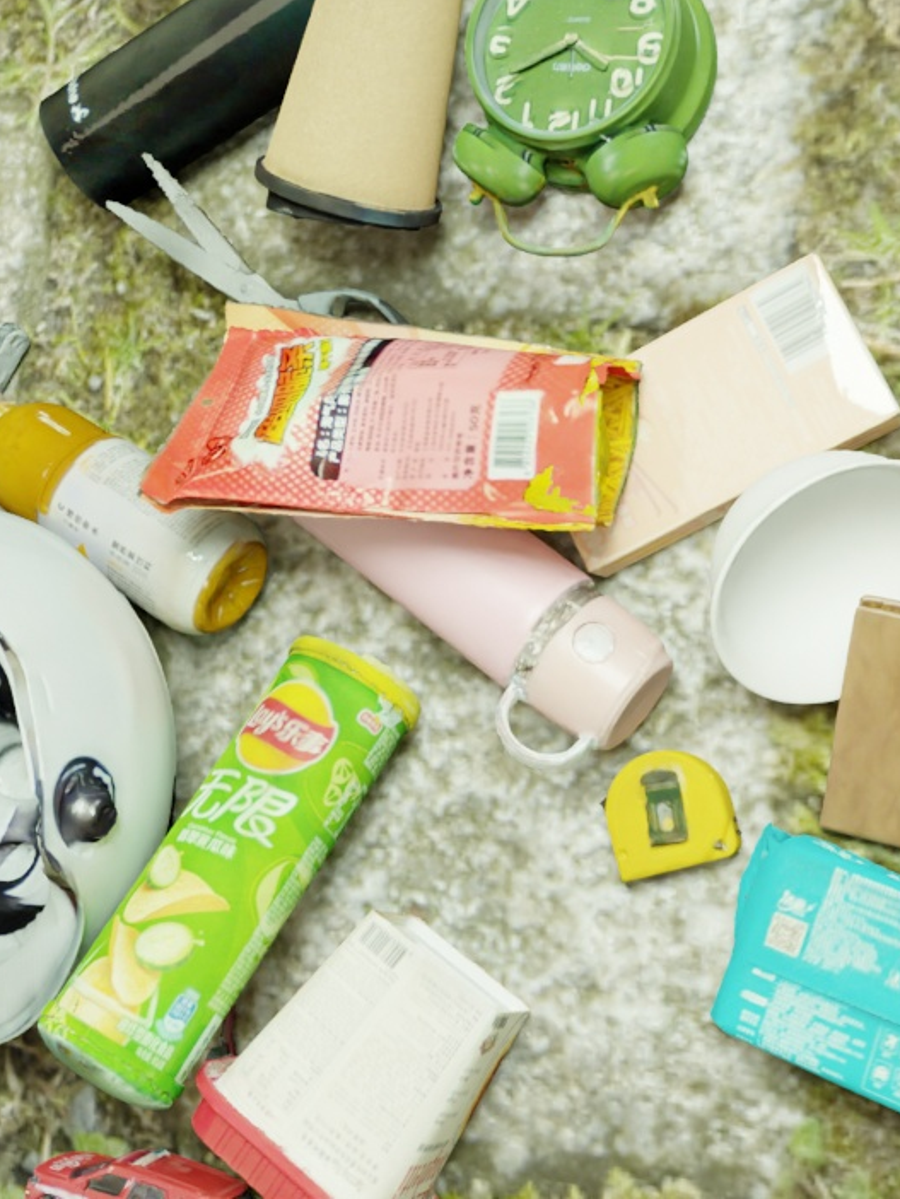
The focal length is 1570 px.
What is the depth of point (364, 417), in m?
0.665
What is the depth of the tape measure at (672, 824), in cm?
71.2
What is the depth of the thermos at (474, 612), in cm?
73.1
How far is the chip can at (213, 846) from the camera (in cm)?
71.7
